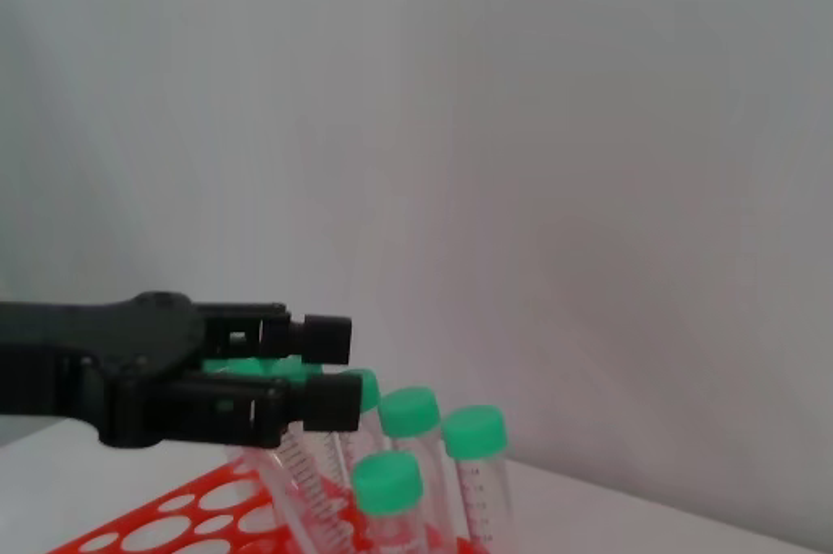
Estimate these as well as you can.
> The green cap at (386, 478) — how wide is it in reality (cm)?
around 2.2 centimeters
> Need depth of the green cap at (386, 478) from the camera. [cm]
around 32.9 centimeters
